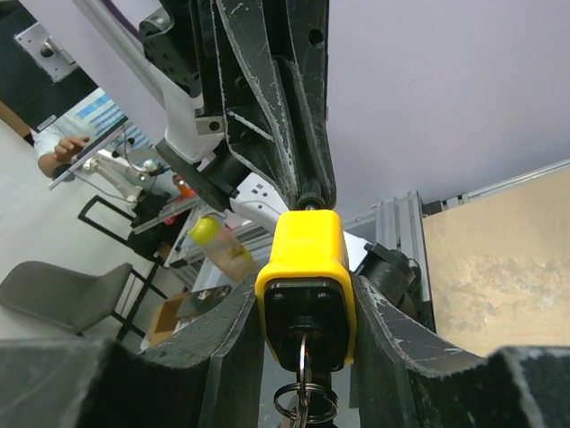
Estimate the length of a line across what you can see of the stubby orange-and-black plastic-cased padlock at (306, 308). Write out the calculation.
Actual size ~ 5.3 cm
Edges: (291, 211), (316, 371)
Size in the image = sqrt((316 - 291)**2 + (371 - 211)**2) = 162 px
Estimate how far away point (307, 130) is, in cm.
17.4
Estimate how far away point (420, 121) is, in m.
0.689
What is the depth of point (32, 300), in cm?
211.5
